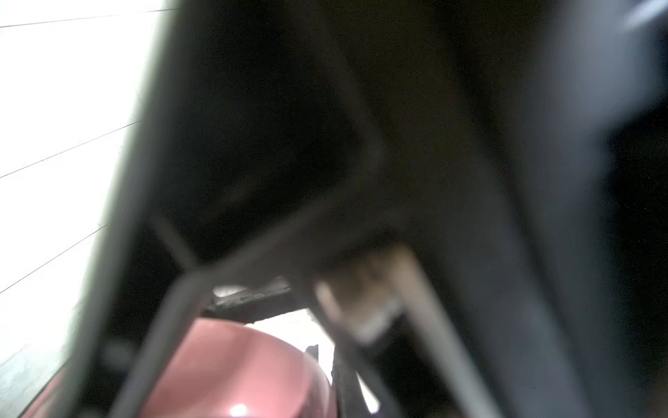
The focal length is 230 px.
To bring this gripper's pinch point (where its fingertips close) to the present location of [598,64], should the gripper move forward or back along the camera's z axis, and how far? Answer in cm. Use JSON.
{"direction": "back", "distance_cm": 7.0}

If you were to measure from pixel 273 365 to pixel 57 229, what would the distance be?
0.50 metres

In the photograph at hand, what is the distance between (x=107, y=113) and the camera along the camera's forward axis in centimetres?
37.5

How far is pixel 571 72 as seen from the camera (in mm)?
24

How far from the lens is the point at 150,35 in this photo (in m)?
0.40

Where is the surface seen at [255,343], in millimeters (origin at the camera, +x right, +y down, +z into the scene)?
(-17, 29, 60)

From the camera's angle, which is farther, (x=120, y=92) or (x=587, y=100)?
(x=120, y=92)

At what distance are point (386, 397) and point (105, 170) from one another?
0.53 metres

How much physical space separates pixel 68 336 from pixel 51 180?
0.22 metres

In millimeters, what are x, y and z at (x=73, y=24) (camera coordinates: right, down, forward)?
(-339, -253, 317)

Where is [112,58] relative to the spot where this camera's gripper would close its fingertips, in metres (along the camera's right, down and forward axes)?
(-0.325, -0.290, 0.267)

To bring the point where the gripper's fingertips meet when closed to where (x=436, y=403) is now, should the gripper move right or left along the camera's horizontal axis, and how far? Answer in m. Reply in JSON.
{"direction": "right", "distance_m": 0.022}

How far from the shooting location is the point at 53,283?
37.3cm

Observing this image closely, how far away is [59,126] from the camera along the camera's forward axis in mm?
333

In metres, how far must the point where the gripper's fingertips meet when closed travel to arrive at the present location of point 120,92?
0.51

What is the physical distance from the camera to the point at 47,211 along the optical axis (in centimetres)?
34.6

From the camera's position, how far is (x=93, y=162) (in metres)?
0.38

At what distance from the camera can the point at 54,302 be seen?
37.9 centimetres

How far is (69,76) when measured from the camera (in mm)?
328

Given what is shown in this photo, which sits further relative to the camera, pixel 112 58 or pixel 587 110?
pixel 112 58

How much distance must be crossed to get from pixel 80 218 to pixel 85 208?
0.68 inches

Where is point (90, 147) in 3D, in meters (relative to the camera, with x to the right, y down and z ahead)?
(-0.367, -0.112, 0.368)

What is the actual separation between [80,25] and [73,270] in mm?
348

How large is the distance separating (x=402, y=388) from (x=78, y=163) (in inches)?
20.43
